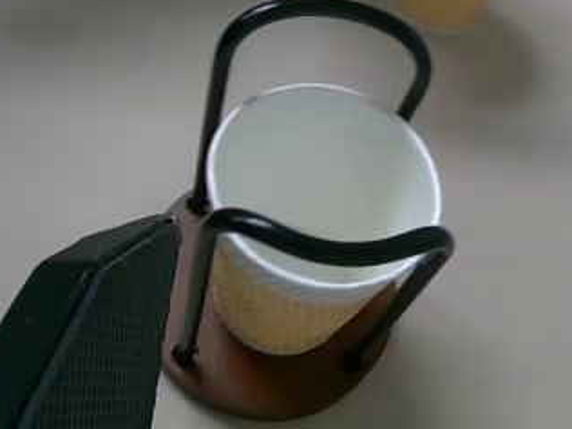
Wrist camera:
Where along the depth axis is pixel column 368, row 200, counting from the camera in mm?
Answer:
Close to 254mm.
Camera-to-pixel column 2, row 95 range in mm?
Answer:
317mm.
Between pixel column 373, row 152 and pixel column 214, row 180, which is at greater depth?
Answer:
My answer is pixel column 373, row 152.
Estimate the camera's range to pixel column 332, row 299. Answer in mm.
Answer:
Around 212mm.
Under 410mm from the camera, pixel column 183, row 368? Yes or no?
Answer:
Yes.
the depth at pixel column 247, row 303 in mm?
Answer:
Roughly 236mm.
